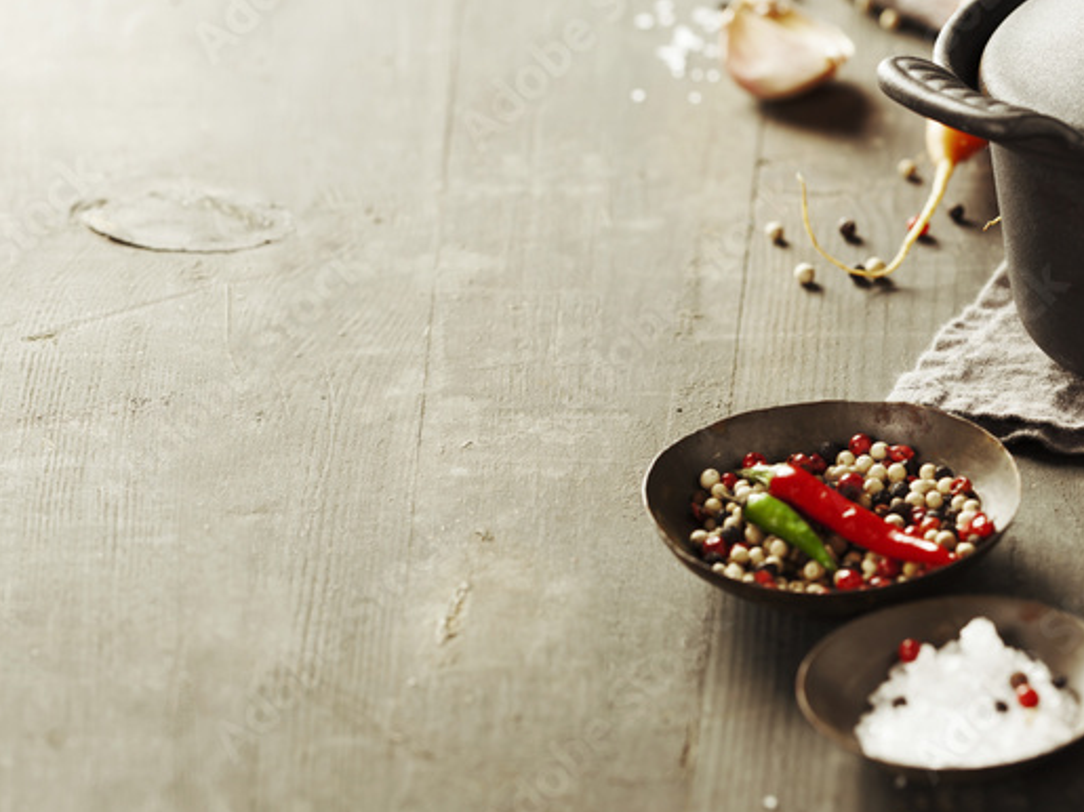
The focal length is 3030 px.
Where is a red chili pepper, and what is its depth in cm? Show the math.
Position in the image: (853, 520)
Endpoints: (771, 478), (944, 564)
Apparent size = sqrt((944 - 771)^2 + (564 - 478)^2) = 193 px
Real size ≈ 4.5 cm
Distance = focal length * real size / apparent size = 3030 * 4.5 / 193 = 70.6 cm
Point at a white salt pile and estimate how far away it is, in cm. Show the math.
Position in the image: (967, 705)
Endpoints: (864, 716), (1072, 695)
Apparent size = sqrt((1072 - 864)^2 + (716 - 695)^2) = 209 px
Real size ≈ 4.6 cm
Distance = focal length * real size / apparent size = 3030 * 4.6 / 209 = 66.7 cm
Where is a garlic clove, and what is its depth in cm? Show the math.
Position in the image: (779, 49)
Endpoints: (725, 36), (847, 59)
Apparent size = sqrt((847 - 725)^2 + (59 - 36)^2) = 124 px
Real size ≈ 3.6 cm
Distance = focal length * real size / apparent size = 3030 * 3.6 / 124 = 88.0 cm
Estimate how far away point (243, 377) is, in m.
0.775
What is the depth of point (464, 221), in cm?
82.6
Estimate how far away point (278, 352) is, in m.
0.783
